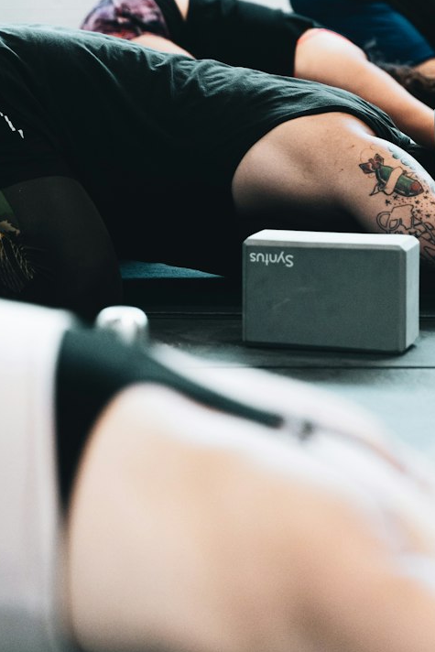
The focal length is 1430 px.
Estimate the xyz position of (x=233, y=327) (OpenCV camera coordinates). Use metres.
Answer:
(0.03, 0.00, 2.56)

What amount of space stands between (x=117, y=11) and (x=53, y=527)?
8.41ft

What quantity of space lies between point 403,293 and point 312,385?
26 centimetres

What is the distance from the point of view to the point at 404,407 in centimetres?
210

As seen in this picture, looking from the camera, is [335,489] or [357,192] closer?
[335,489]

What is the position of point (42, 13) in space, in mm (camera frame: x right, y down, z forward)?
(-866, -1546, 6997)

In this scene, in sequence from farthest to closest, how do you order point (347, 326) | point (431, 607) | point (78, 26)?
point (78, 26), point (347, 326), point (431, 607)

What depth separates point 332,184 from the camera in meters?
2.47

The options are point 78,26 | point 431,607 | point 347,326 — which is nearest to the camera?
point 431,607

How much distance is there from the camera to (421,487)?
98 cm

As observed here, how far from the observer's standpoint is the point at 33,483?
2.89 feet

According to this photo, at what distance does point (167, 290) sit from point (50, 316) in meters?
1.88

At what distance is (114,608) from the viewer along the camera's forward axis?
869 mm

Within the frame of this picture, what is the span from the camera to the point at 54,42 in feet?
8.15

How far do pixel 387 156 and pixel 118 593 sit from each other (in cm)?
170

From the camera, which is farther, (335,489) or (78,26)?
(78,26)

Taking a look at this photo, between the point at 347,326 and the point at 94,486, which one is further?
the point at 347,326

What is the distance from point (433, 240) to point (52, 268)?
68 cm

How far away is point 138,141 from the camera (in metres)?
2.48

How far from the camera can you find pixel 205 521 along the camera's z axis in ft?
2.79

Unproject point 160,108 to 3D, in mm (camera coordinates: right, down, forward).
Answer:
(-99, -379, 2472)

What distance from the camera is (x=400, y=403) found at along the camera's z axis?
2117 mm

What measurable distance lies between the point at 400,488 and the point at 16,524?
249 mm
